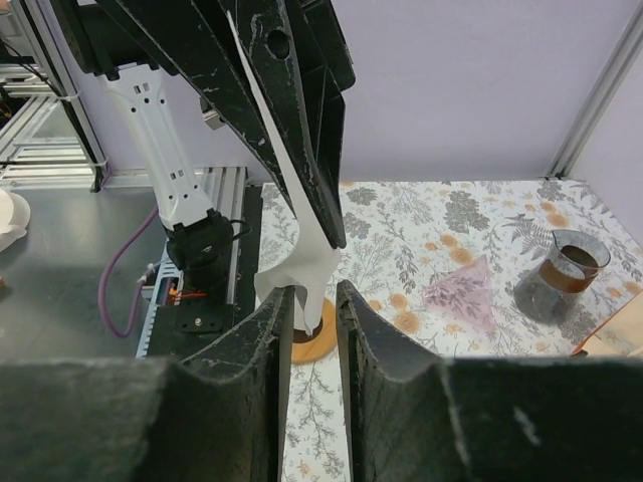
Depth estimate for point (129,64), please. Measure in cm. Approx. 42.6 centimetres.
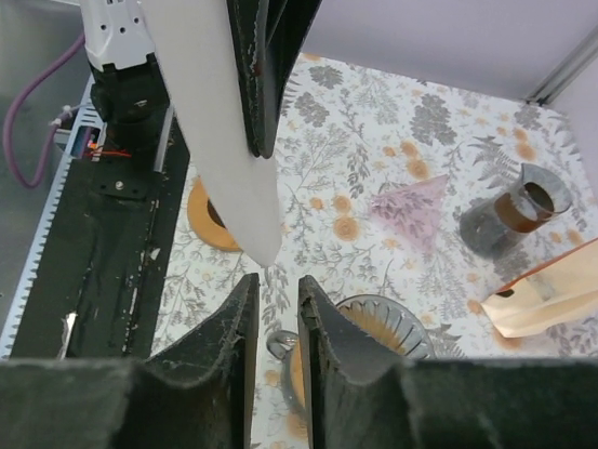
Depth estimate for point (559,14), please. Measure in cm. Approx. 76.8 centimetres.
